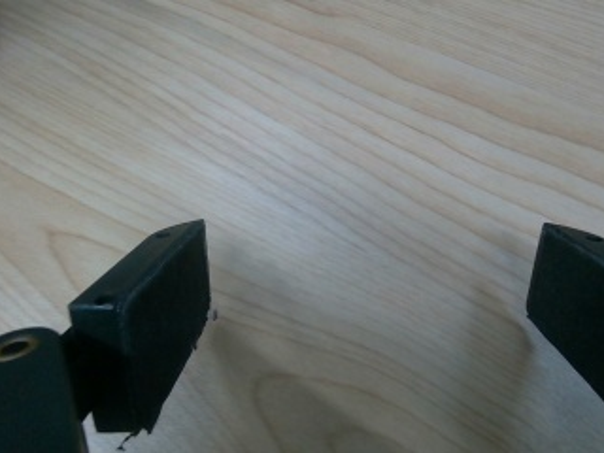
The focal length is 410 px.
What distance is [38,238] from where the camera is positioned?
4.89 inches

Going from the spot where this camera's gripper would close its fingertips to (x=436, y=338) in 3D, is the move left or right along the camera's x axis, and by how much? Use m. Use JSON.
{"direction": "right", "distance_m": 0.018}

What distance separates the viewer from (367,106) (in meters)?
0.14

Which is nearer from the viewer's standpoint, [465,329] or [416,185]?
[465,329]

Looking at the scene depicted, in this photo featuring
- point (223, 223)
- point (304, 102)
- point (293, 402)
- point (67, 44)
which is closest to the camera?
point (293, 402)

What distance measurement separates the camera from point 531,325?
0.333ft

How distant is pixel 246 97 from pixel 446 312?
0.10 meters

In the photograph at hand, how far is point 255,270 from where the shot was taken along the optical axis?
114 mm

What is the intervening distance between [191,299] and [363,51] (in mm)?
115

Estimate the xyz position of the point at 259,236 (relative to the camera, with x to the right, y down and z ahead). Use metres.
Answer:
(-0.012, 0.003, 0.119)

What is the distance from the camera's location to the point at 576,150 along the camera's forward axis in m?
0.13

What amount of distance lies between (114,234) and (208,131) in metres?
0.04

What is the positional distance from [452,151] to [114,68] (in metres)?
0.13

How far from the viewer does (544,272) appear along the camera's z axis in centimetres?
8.3

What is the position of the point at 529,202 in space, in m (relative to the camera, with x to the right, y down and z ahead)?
(0.068, -0.007, 0.118)

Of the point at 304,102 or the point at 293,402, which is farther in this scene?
the point at 304,102

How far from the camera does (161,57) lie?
0.16m

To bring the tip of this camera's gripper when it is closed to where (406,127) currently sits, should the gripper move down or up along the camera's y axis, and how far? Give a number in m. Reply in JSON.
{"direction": "up", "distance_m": 0.039}

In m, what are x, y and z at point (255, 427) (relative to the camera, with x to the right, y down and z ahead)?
(-0.011, 0.047, 0.096)

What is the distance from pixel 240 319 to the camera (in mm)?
108

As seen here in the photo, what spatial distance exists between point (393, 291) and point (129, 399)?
6.8cm

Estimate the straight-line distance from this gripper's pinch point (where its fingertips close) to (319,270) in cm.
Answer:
1.2

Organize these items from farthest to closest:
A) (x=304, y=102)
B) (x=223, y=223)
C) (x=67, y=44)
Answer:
(x=67, y=44)
(x=304, y=102)
(x=223, y=223)

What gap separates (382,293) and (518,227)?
4.5 cm

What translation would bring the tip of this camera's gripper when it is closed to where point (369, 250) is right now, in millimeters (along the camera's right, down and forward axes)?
(3, 0, 3)

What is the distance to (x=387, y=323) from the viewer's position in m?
0.10

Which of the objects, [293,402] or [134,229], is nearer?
[293,402]
